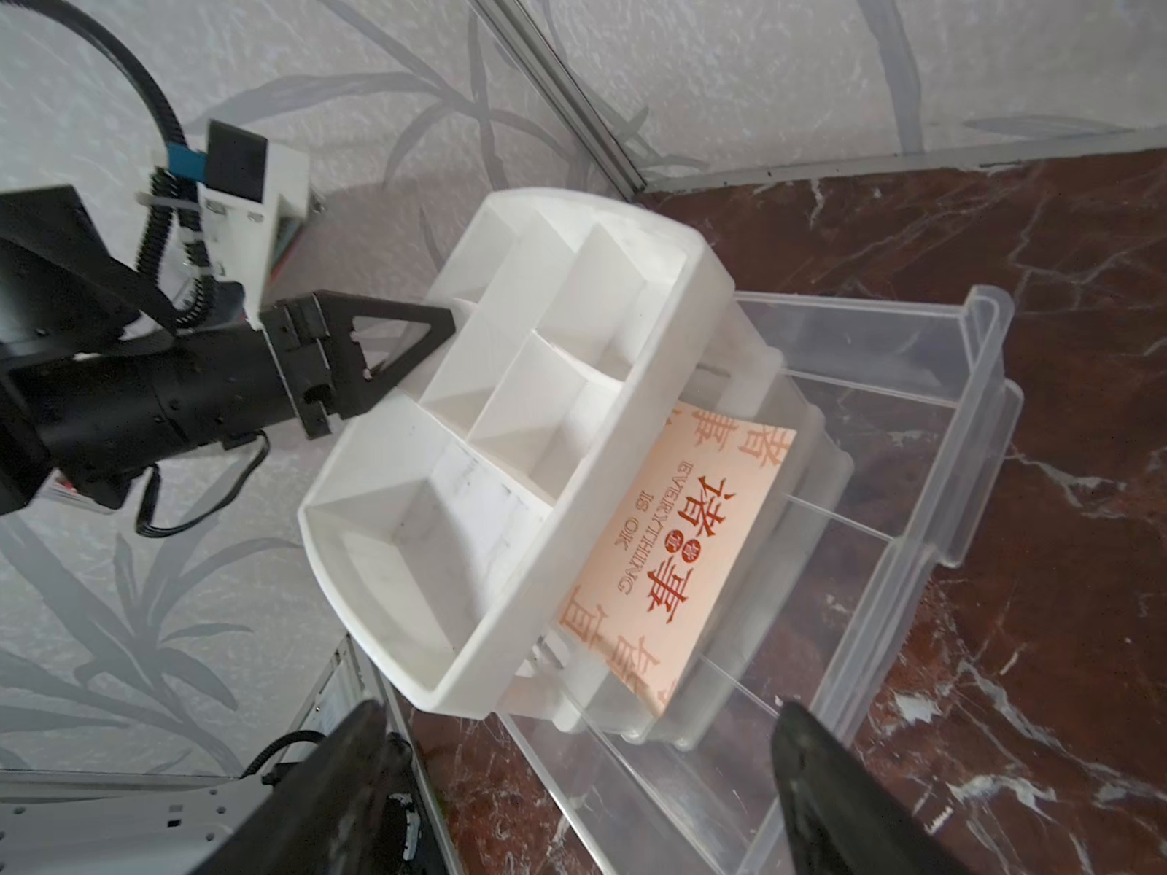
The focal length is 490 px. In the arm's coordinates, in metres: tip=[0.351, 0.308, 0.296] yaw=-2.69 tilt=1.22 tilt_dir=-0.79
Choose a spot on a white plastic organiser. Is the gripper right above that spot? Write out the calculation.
White plastic organiser: at (466, 494)
Going straight down, the gripper lands at: (913, 793)
Offset right in the picture ~ -0.159 m
Offset up in the picture ~ 0.142 m
Picture right, in the arm's axes = (cos(yaw), sin(yaw)) = (cos(-2.69), sin(-2.69)) = (-0.900, -0.436)
Picture up, in the arm's axes = (-sin(yaw), cos(yaw)) = (0.436, -0.900)
Move = offset right * picture right + offset up * picture up = -0.159 * (-0.900, -0.436) + 0.142 * (0.436, -0.900) = (0.205, -0.058) m
Goal = tip + move = (0.351, 0.308) + (0.205, -0.058) = (0.556, 0.250) m
Distance to move = sqrt(0.205**2 + (-0.058)**2) = 0.213 m
Lined up (within 0.02 m)? 0.213 >= 0.02, so no
